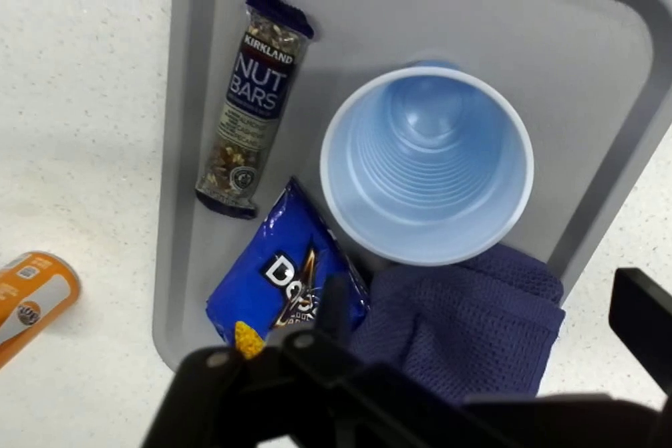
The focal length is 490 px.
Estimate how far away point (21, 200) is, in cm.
38.8
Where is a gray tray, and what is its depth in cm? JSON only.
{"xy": [590, 61], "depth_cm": 29.4}
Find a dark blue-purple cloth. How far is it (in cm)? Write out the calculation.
Position in the image: (460, 325)
Edge pixels: (372, 283), (549, 352)
Apparent size = √((549 − 372)² + (352 − 283)²) = 190 px
True size ≈ 12.2 cm
Depth = focal length × true size / apparent size = 490 × 12.2 / 190 = 31.5 cm
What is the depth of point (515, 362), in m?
0.30
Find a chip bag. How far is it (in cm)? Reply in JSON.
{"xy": [264, 298], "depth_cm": 35.0}
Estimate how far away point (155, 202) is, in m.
0.38
